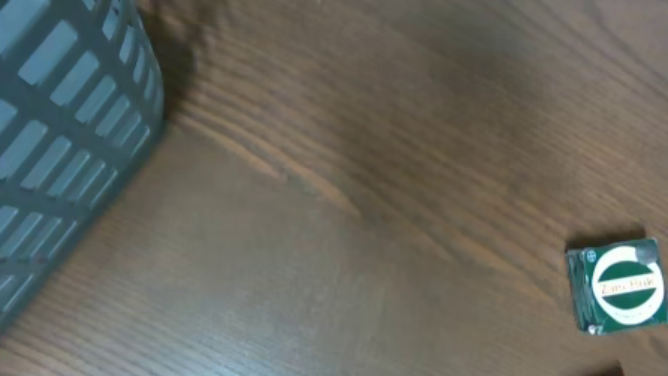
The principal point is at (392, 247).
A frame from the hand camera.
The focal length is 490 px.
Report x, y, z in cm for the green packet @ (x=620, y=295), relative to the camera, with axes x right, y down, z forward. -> 16.2, 3.5, 34.3
